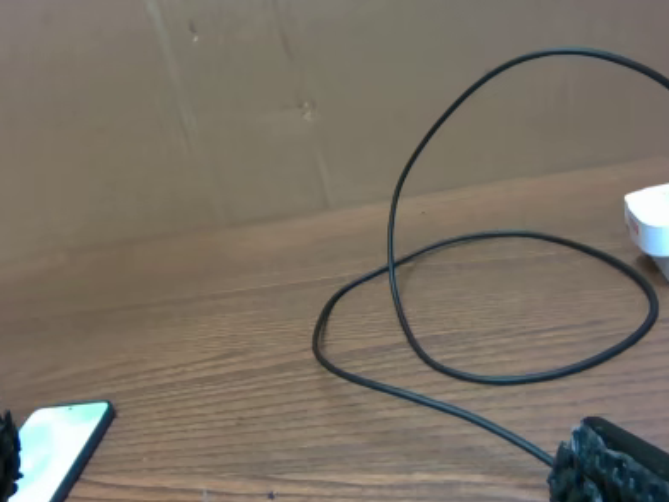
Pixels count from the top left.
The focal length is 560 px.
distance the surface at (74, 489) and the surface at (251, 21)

461 mm

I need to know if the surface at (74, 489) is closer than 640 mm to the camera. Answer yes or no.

Yes

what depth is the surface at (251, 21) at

572 mm

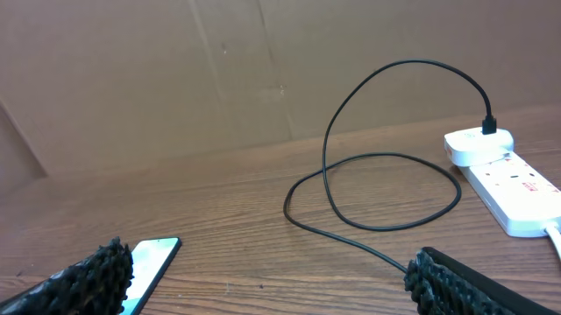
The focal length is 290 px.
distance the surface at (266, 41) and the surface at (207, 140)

282 mm

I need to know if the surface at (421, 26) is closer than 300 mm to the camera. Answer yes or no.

No

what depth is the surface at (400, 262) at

293 mm

